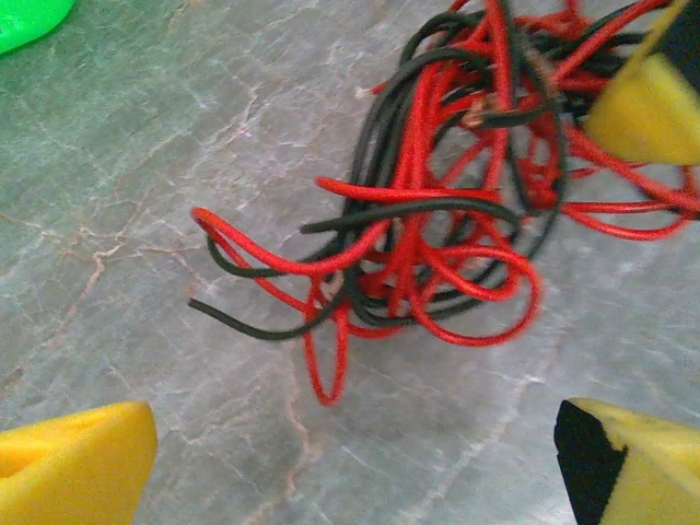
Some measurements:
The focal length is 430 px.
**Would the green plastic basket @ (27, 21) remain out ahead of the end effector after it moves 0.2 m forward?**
no

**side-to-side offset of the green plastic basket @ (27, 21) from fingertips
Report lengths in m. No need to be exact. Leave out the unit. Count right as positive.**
-0.16

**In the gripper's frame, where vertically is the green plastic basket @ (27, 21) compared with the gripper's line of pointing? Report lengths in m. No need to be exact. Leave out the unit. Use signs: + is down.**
-0.09

